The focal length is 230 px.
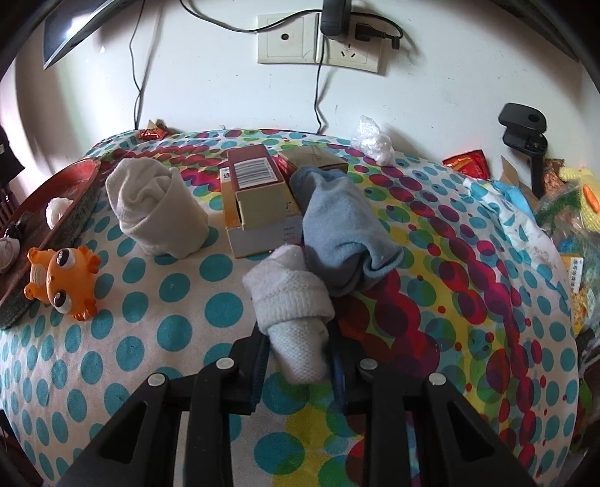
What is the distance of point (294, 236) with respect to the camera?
15.8 centimetres

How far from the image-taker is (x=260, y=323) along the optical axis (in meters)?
0.094

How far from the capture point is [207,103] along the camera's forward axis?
0.300 m

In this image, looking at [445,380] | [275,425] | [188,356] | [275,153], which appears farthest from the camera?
[275,153]

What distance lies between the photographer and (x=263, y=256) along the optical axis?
16.1 centimetres

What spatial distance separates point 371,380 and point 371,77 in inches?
13.31

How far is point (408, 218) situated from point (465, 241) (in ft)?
0.213

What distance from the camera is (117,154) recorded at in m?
0.290

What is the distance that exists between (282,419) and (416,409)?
0.065m

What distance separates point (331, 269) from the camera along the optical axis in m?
0.110

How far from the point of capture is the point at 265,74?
0.831 ft

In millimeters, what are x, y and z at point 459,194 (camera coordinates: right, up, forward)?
(212, 84, 234)

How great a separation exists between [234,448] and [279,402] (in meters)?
0.036

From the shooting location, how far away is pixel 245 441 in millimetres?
86

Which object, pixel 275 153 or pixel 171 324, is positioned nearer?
pixel 171 324

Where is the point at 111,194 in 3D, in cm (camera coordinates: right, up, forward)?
(-11.3, 4.0, 10.3)

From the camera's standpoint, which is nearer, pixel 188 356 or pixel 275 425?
pixel 275 425
